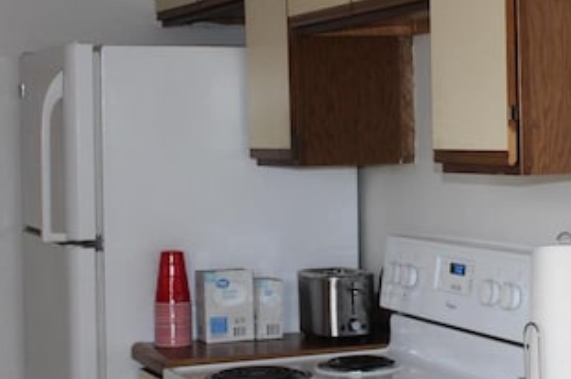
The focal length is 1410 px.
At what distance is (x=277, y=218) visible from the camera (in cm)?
369

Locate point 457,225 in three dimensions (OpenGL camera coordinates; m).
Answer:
(0.41, -0.08, -3.31)

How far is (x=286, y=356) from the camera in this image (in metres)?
3.41

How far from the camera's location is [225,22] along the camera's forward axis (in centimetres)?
419

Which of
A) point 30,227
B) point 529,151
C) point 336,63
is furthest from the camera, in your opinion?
point 30,227

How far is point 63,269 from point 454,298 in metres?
1.08

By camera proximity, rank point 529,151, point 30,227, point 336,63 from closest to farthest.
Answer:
point 529,151 → point 336,63 → point 30,227

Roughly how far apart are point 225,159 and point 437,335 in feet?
2.50

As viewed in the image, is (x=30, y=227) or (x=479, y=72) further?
(x=30, y=227)

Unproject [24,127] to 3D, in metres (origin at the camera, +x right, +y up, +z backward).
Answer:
(-0.74, 0.18, -4.07)

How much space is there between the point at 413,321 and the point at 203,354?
0.51 metres

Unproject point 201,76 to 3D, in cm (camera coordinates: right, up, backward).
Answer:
(-21, 29, -360)

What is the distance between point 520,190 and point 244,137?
892 mm

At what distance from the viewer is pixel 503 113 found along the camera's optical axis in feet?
8.08

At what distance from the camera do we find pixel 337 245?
3.76 m

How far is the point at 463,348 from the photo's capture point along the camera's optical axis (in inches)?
123

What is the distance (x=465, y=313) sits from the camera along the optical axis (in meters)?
3.09

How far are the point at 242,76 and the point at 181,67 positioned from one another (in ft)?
0.55

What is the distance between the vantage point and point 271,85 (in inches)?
136

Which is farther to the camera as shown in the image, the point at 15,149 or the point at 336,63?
the point at 15,149

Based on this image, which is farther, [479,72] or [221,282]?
[221,282]

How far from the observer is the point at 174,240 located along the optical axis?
3.60 m

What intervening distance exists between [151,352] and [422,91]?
92 cm
